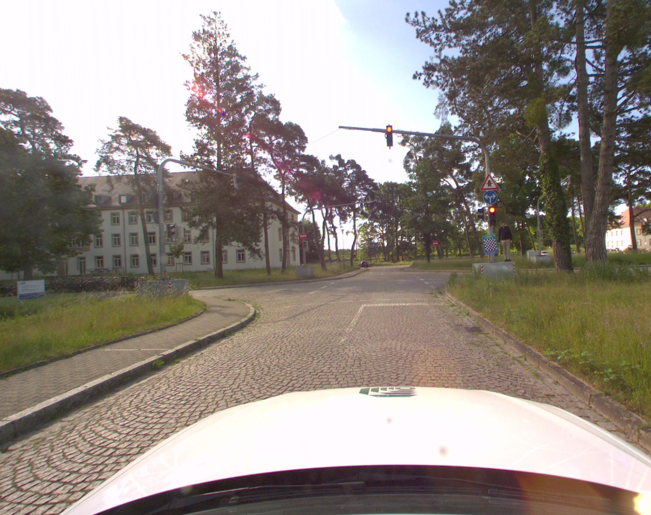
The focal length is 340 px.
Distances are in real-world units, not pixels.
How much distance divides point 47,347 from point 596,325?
8.72m

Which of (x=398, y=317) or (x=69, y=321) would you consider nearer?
(x=398, y=317)

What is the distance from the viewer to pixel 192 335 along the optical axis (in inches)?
315

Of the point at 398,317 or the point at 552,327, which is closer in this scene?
the point at 552,327

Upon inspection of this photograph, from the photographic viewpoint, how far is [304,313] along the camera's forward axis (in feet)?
35.3

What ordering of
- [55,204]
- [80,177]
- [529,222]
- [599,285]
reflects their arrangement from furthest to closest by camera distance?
[529,222] > [80,177] > [55,204] > [599,285]

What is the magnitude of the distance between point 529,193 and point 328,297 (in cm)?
3394

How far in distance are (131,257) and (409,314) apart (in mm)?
63196

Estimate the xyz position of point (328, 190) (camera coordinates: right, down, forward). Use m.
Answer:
(0.54, -6.82, 36.10)

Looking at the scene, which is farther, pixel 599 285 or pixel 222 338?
pixel 599 285

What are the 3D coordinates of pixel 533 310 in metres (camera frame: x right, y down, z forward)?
(4.04, 1.02, 6.08)

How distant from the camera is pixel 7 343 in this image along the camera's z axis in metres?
6.71

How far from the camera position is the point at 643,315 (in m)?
3.80

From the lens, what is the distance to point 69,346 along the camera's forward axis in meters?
7.08

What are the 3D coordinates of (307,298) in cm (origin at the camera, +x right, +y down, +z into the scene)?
(-65, 178, 1528)

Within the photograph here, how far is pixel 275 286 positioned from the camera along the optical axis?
25.0 metres

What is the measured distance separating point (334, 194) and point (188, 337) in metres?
30.6

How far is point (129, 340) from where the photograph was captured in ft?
25.9

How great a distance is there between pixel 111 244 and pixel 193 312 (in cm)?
5965

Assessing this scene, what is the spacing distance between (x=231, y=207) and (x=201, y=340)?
24.0 m

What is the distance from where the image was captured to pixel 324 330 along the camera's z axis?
7636 millimetres

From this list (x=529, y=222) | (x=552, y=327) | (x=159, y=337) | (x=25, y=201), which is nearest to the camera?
(x=552, y=327)

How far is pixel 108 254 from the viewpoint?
62969mm
